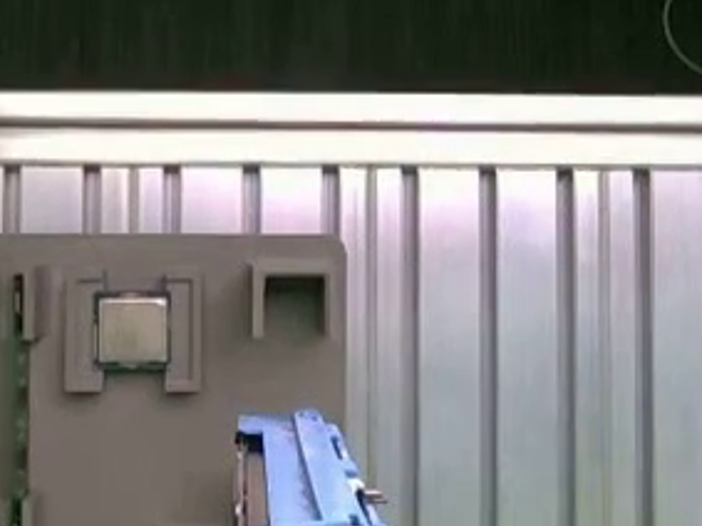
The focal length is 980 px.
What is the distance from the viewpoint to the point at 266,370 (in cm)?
48.0

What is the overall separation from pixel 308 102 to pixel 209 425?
16.6cm

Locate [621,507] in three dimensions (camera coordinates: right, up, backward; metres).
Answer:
(0.135, -0.122, -0.515)

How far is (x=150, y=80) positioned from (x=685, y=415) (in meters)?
0.919

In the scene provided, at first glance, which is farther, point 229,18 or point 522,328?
point 229,18

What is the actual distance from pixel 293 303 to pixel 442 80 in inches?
34.97

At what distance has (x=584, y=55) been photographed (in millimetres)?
1342

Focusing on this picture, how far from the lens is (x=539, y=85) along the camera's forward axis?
52.56 inches

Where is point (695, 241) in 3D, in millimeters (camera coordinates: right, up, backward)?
(174, 11, -517)

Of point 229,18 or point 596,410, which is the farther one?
point 229,18

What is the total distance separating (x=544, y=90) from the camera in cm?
133.6

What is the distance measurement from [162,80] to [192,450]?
874mm

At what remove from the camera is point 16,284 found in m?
0.456

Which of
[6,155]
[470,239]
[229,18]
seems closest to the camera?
[6,155]

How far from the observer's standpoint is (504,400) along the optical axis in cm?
50.6

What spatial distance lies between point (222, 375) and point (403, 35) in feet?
2.999

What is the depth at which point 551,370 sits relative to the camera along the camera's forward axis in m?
0.509

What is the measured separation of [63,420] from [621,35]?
3.562 ft

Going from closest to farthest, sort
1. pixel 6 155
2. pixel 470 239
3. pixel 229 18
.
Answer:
pixel 6 155
pixel 470 239
pixel 229 18

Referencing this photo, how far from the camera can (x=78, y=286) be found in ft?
1.507

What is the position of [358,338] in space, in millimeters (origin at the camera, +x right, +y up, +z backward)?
(3, -37, -496)

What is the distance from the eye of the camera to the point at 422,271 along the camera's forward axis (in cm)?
49.9

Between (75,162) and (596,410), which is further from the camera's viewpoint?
(596,410)
